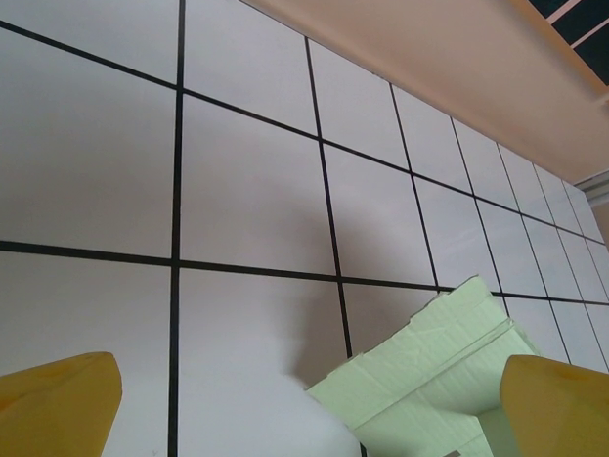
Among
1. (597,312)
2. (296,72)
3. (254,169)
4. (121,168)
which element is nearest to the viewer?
(121,168)

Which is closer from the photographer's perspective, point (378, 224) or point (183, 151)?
point (183, 151)

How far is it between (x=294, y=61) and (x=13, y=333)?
241mm

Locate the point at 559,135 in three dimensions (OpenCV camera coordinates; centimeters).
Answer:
(35.9, -13.0, 53.9)

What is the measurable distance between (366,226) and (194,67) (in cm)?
14.7

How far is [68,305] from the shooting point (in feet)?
0.473

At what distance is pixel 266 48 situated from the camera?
0.272 metres

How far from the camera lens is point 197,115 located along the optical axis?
21.4 cm

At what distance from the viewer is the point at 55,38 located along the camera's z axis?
0.180m

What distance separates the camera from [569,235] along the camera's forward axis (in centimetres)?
52.6

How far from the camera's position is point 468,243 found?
34.6 centimetres

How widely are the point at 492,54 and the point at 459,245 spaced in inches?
8.14

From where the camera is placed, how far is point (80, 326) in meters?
0.144

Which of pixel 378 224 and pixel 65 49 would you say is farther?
pixel 378 224

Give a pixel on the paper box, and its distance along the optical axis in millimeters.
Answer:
(434, 358), 179 millimeters

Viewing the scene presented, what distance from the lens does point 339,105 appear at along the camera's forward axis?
0.988 feet

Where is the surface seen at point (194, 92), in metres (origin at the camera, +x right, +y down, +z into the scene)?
(-0.062, -0.077, 0.218)

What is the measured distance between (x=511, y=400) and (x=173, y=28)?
0.243 meters
